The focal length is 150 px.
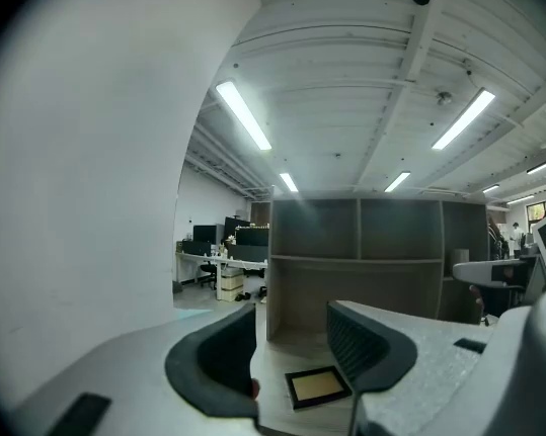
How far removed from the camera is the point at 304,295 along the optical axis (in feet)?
1.957

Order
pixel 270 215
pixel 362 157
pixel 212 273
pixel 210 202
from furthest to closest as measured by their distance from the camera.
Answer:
pixel 210 202 > pixel 212 273 > pixel 362 157 > pixel 270 215

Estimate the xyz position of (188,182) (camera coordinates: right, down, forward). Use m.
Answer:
(-1.939, -0.828, 3.350)

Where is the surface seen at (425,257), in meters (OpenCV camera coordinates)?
(0.588, 0.145, 0.410)

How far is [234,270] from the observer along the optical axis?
2560 mm

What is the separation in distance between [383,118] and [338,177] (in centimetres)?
227.4

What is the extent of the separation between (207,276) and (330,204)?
3.911 metres

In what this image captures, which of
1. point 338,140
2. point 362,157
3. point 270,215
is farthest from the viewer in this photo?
point 362,157

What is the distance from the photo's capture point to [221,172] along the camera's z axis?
3811 millimetres

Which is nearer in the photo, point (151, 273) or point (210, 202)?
point (151, 273)

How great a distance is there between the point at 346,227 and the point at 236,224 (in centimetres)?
387.8

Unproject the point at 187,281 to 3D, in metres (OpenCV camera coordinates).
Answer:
(-2.021, 1.449, 3.224)

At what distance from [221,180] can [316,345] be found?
442.9cm

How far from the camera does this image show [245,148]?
9.654 feet

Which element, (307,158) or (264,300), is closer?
(264,300)

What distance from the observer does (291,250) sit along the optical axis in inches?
25.46

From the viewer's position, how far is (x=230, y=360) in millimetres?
77

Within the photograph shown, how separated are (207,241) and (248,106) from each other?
2352 millimetres

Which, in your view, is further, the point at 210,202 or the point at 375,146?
the point at 210,202

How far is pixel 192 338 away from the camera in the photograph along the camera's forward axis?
0.206 ft

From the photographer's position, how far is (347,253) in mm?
559

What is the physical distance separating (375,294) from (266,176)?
4.042m

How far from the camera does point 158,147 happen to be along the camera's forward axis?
30.8 centimetres
